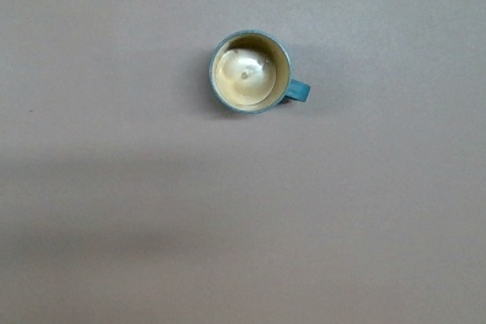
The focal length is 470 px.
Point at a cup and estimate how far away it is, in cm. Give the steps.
Position in the image: (250, 70)
Edges: (210, 81), (289, 62)
Span in pixels = sqrt((289 - 210)^2 + (81 - 62)^2) = 81 px
True span: about 9.0 cm
Depth = focal length * true span / span in pixels = 470 * 9.0 / 81 = 52.2 cm
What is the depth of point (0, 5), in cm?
55.3
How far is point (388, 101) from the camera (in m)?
0.564
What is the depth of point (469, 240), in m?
0.600
